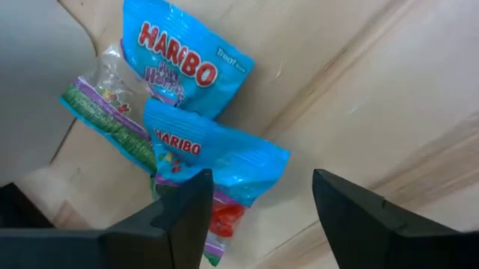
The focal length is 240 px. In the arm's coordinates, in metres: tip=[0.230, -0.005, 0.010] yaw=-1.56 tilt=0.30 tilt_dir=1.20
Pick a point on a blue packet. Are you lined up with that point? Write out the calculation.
Blue packet: pixel (247, 161)
Spot straight below the gripper: (266, 173)
Offset right in the image ~ -0.009 m
Offset up in the image ~ 0.005 m
Image right, in the arm's axes = (cos(yaw), sin(yaw)) = (cos(-1.56), sin(-1.56)) = (0.011, -1.000)
Image up, in the arm's axes = (-sin(yaw), cos(yaw)) = (1.000, 0.011)
Move = offset right * image right + offset up * image up = -0.009 * (0.011, -1.000) + 0.005 * (1.000, 0.011) = (0.005, 0.009) m
Goal = tip + move = (0.230, -0.005) + (0.005, 0.009) = (0.235, 0.004) m
Distance to move = sqrt(0.005**2 + 0.009**2) = 0.010 m
Lined up (within 0.02 m)? 0.010 < 0.02, so yes
